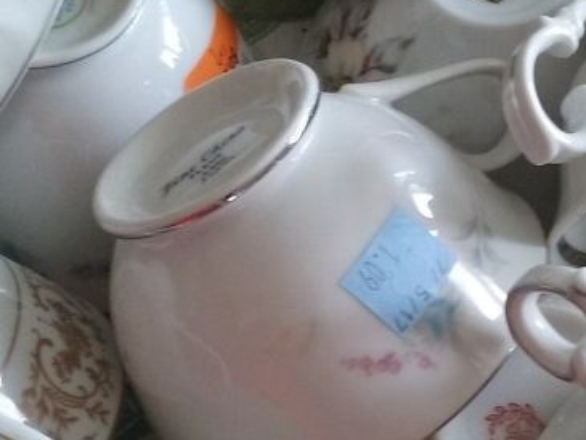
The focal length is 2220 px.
From where the picture was taken, point (183, 302) is about 38cm away.
The distance between the lens and the blue price sticker at (400, 272) is 38cm.
Seen from the camera, point (373, 411) lies at a depth of 38cm.
The range from the camera to the teacup at (304, 278) is 38cm.
